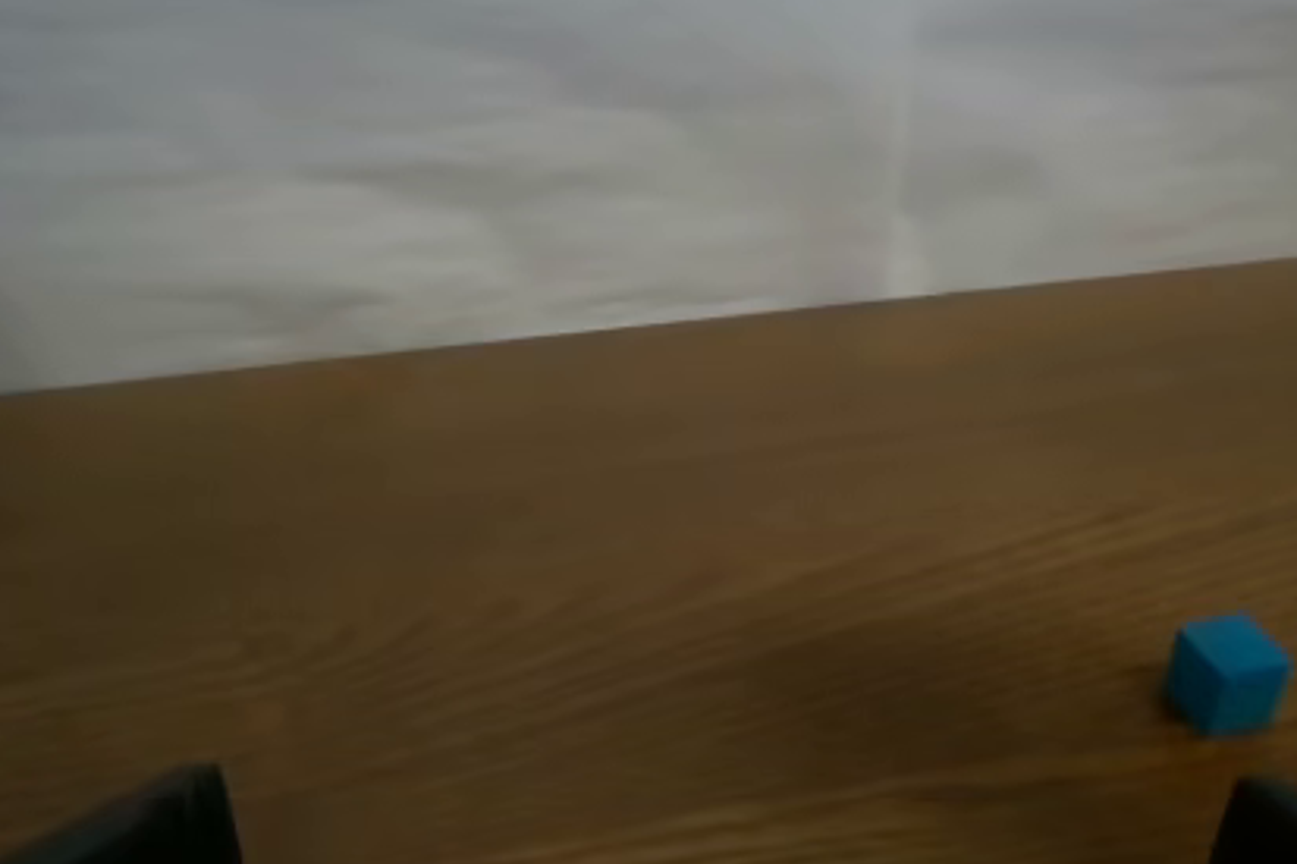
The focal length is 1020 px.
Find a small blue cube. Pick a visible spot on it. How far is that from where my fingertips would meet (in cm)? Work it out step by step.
Where the fingertips would meet: pixel (715, 838), depth ≈ 9.6 cm
Small blue cube: pixel (1226, 667), depth ≈ 32.7 cm
Forward = object depth − fingertip depth = 32.7 − 9.6 = 23.1 cm
Right of the fingertips ≈ 16.5 cm
Down from the fingertips ≈ 3.1 cm
Straight-line distance = √(forward² + right² + down²) = √(23.1² + 16.5² + 3.1²) = 28.6 cm
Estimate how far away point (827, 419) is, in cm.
53.8
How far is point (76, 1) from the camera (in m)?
0.503
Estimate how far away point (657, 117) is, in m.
0.591
